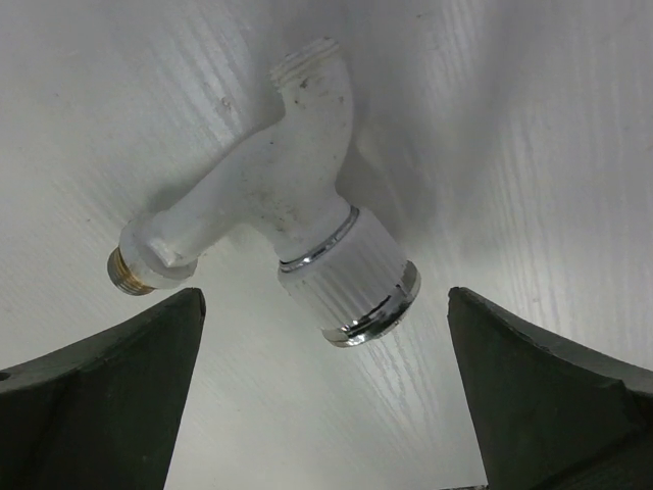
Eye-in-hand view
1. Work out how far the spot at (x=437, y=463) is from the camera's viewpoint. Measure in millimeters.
around 248 mm
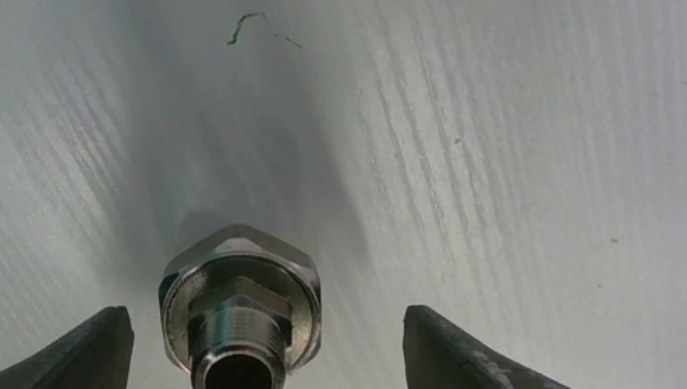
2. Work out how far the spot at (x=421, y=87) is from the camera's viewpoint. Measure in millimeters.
around 159 mm
